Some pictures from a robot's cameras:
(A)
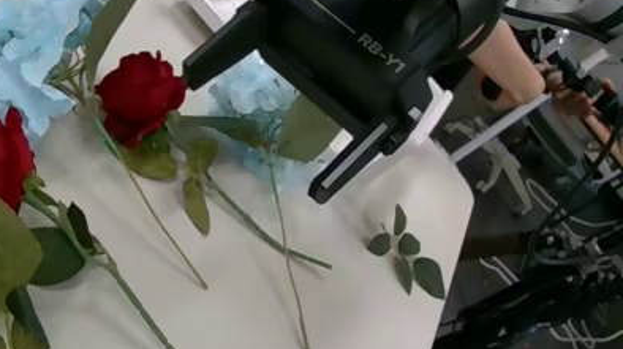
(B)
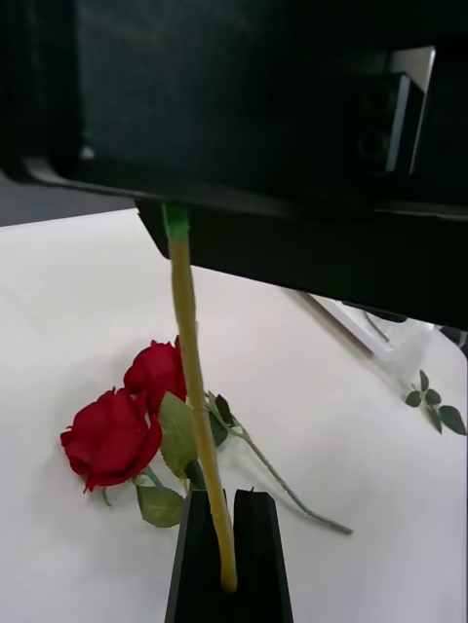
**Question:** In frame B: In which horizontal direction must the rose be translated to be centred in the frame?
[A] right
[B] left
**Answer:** [A]

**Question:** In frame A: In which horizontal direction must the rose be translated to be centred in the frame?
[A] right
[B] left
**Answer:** [A]

